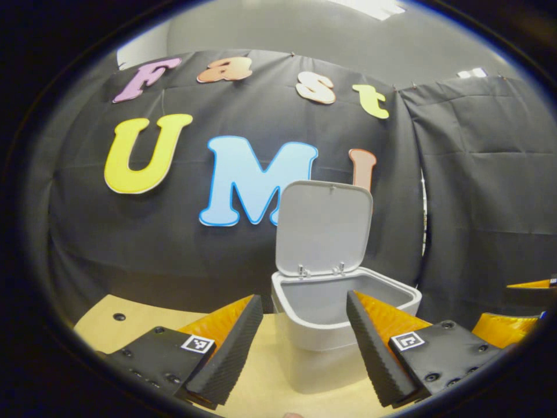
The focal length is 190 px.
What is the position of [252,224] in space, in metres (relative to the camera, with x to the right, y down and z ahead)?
(-0.090, 0.062, 0.637)

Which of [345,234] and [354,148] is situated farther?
[354,148]

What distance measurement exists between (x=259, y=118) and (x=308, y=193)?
1.596 ft

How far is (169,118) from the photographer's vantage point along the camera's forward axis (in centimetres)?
51.2

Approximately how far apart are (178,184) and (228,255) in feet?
1.056

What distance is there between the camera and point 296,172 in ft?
2.183

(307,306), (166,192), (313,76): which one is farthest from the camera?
(313,76)

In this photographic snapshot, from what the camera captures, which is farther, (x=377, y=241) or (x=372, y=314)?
(x=377, y=241)

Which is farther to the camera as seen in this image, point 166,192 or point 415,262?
point 415,262

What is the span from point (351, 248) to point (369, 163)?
1.889ft

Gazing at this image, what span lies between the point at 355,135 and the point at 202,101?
27.82 inches

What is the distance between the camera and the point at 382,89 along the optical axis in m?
0.926

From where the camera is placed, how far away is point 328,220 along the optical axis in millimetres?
367

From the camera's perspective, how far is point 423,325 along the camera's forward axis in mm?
60

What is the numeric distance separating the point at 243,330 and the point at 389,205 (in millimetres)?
943

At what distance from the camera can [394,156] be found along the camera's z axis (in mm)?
854

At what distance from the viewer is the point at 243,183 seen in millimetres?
611

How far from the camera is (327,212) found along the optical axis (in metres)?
0.366

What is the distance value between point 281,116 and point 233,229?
535 millimetres

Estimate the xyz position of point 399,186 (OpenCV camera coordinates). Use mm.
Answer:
(632, -140, 822)

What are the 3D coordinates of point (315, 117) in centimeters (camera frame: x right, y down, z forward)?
(15.0, -46.3, 72.1)

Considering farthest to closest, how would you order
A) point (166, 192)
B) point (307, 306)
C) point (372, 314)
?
point (166, 192), point (307, 306), point (372, 314)

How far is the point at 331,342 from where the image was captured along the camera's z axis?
0.522 ft
